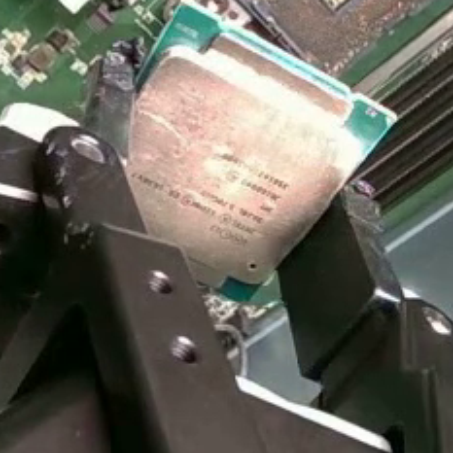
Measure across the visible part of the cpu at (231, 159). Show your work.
Physical span ≈ 4.2 cm
Endpoints: (133, 103), (322, 211)
Span in the image = √((322 - 133)² + (211 - 103)²) = 218 px
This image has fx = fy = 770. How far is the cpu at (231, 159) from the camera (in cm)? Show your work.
Depth = focal length × physical span / span in the image = 770 × 4.2 / 218 = 14.8 cm
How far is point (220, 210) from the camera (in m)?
0.151
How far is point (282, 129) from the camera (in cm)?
14.3
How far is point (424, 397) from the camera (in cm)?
9.6
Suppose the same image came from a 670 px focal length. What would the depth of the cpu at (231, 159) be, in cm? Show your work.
Depth = focal length × physical span / span in the image = 670 × 4.2 / 218 = 12.9 cm
